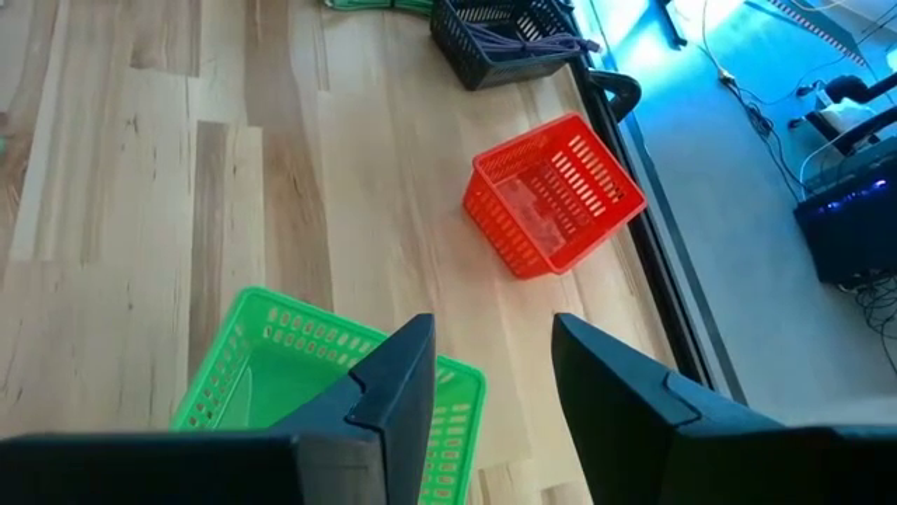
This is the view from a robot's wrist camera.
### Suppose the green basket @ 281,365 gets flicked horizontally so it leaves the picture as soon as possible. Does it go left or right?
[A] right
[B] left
[B] left

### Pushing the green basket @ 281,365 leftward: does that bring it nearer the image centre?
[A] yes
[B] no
[B] no

